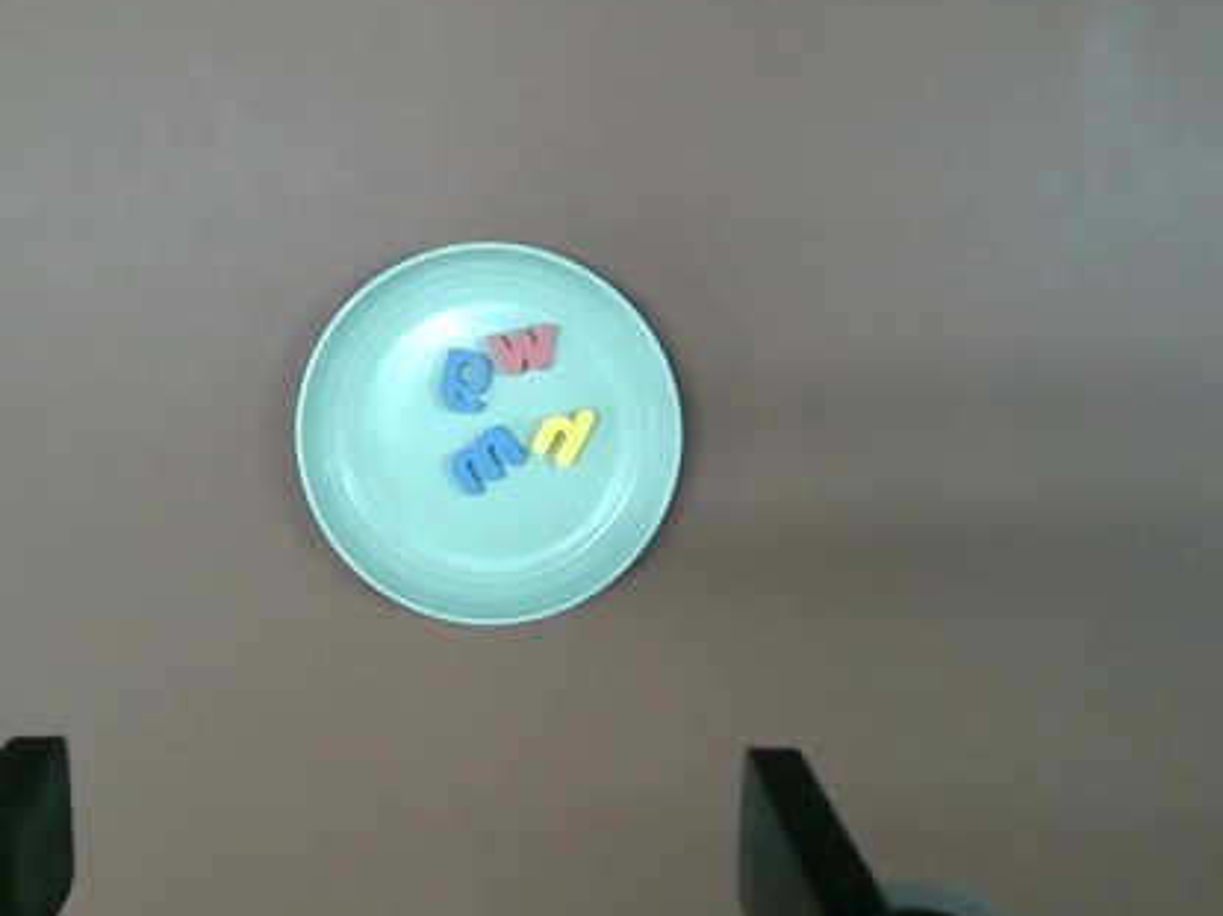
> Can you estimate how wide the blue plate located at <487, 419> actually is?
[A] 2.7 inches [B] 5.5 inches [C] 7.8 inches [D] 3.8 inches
C
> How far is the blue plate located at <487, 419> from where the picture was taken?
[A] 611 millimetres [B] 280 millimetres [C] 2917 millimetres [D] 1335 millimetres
A
